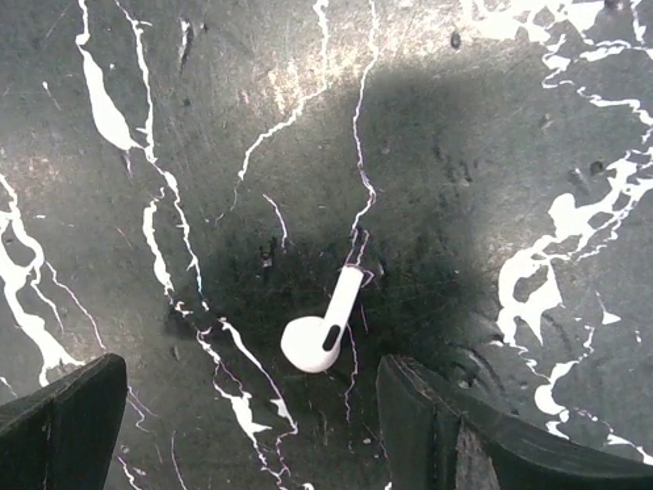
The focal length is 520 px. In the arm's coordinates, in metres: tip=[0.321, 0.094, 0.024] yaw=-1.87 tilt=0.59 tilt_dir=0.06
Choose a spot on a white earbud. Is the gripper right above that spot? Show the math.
White earbud: pixel (321, 331)
Spot straight below the gripper: (260, 349)
Offset right in the image ~ 0.019 m
Offset up in the image ~ 0.012 m
Image right, in the arm's axes = (cos(yaw), sin(yaw)) = (cos(-1.87), sin(-1.87)) = (-0.295, -0.956)
Image up, in the arm's axes = (-sin(yaw), cos(yaw)) = (0.956, -0.295)
Move = offset right * image right + offset up * image up = 0.019 * (-0.295, -0.956) + 0.012 * (0.956, -0.295) = (0.006, -0.022) m
Goal = tip + move = (0.321, 0.094) + (0.006, -0.022) = (0.327, 0.072) m
Length of the move = sqrt(0.006**2 + (-0.022)**2) = 0.023 m
Lined up (within 0.02 m)? 0.023 >= 0.02, so no
